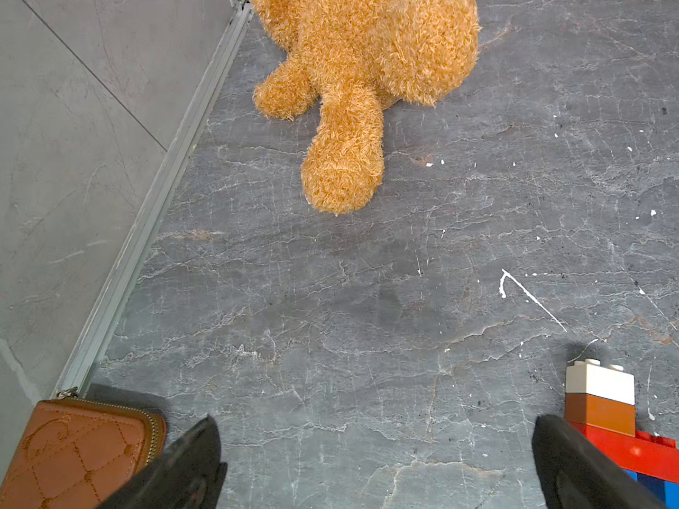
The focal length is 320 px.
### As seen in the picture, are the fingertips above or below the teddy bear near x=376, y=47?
The fingertips appear below the teddy bear near x=376, y=47 in the picture.

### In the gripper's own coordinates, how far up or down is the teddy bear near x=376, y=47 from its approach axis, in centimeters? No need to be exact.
The TCP, moving up or down in the tool frame to center on the teddy bear near x=376, y=47, needs to go 12 cm up.

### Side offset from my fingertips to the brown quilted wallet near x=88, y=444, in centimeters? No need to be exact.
The lateral shift required before the jaws line up with the brown quilted wallet near x=88, y=444 is 21 cm left.

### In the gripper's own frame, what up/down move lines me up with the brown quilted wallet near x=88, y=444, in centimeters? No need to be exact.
The up/down offset of the brown quilted wallet near x=88, y=444 from the tool axis, in the end effector's frame, is 13 cm down.

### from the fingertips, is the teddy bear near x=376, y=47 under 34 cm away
Yes

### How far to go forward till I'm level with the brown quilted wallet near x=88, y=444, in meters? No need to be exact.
The fingertips would draw even with the brown quilted wallet near x=88, y=444 after a forward move of 0.09 m.

